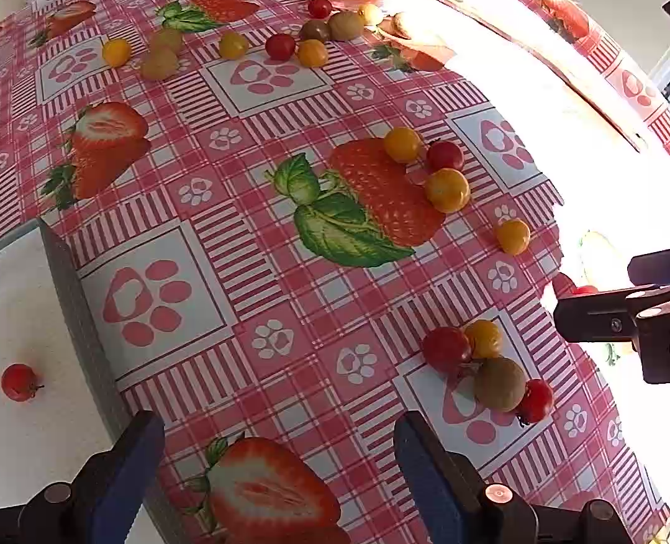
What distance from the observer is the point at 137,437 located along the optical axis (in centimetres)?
8.1

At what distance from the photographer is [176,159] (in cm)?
20.6

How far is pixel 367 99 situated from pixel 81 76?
8.82 inches

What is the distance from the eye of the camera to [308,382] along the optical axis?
0.550 feet

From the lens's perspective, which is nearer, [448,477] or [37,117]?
[448,477]

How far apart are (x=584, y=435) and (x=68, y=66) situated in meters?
0.459

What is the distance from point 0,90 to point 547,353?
1.573 ft

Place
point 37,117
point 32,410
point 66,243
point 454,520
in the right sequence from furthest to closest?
point 37,117 > point 66,243 > point 32,410 > point 454,520

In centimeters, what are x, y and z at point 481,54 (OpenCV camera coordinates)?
(13.6, -19.3, 28.4)

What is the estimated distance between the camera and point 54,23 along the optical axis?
26.6 cm

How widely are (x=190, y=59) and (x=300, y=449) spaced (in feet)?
0.891

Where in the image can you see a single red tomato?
(20, 383)

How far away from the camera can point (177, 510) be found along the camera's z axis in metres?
0.136

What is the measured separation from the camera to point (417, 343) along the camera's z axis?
0.181 m

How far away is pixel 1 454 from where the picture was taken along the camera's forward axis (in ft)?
0.410

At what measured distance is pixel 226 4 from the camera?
279 mm

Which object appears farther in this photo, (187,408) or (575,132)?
(575,132)

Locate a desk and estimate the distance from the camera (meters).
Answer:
(176, 152), 0.207 meters

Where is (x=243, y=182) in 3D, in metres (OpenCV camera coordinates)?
(-0.049, -0.050, 0.203)
